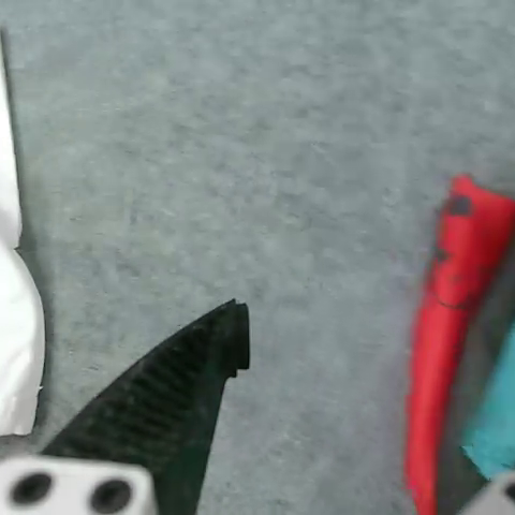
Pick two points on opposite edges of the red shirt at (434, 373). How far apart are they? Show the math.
Real size ~ 13.6 cm
Edges: (405, 475), (487, 190)
Size in pixels = sqrt((487 - 405)**2 + (475 - 190)**2) = 297 px
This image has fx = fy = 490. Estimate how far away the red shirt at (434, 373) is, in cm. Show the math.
Distance = focal length * real size / size in pixels = 490 * 13.6 / 297 = 22.4 cm
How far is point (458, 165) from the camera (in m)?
0.231
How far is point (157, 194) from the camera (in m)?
0.235
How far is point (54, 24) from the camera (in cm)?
23.2
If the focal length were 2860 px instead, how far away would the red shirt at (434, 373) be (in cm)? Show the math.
Distance = focal length * real size / size in pixels = 2860 * 13.6 / 297 = 131.0 cm
